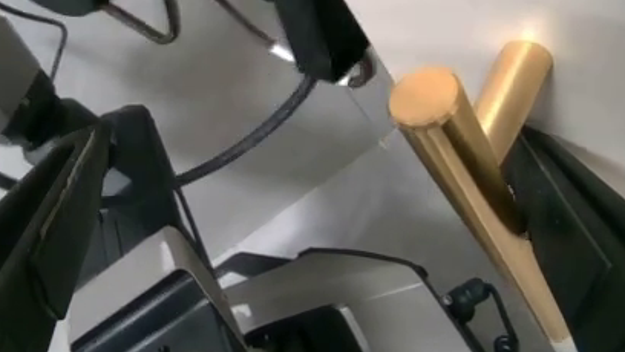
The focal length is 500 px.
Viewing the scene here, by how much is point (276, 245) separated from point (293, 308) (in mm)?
373

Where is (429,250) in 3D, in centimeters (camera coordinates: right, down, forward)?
(18.1, 11.6, 81.5)

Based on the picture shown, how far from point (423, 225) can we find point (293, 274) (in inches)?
11.18

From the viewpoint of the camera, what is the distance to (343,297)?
1.952 ft

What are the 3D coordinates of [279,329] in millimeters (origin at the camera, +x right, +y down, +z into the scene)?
(-40, 182, 602)

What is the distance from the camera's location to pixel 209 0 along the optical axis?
2.088 feet

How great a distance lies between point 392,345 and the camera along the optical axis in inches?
21.47

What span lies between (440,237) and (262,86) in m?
0.365

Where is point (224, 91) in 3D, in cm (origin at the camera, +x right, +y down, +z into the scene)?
(-13.4, -12.9, 74.7)

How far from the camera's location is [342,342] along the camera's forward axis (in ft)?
1.881

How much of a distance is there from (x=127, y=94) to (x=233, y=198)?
0.998ft

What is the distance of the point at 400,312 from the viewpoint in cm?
55.5

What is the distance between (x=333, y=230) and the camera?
3.051 ft

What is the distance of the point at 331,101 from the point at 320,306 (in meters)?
0.359

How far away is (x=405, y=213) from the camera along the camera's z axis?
86.4cm

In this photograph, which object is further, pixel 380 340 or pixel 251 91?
pixel 251 91

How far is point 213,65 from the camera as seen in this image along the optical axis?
70.7cm

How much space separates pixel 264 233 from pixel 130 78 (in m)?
0.448

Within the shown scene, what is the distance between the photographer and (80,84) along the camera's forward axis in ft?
2.174

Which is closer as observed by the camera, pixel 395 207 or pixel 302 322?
pixel 302 322
